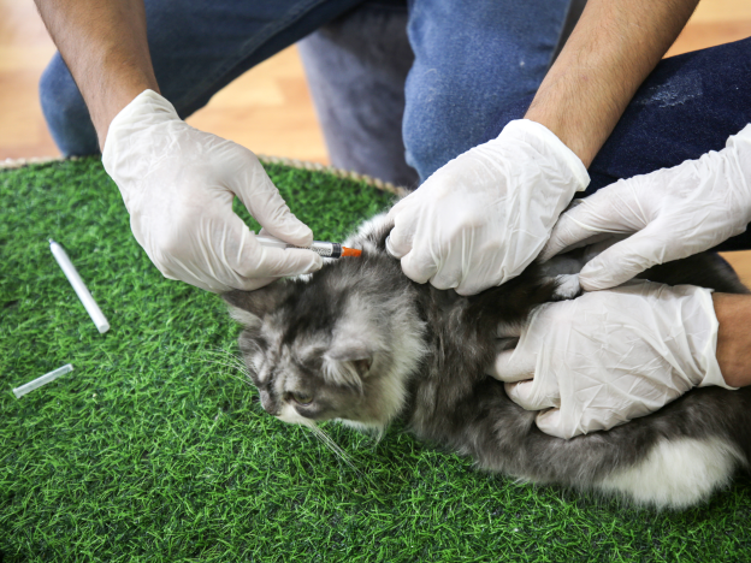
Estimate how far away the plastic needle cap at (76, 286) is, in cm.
109.5
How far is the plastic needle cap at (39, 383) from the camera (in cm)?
104.1
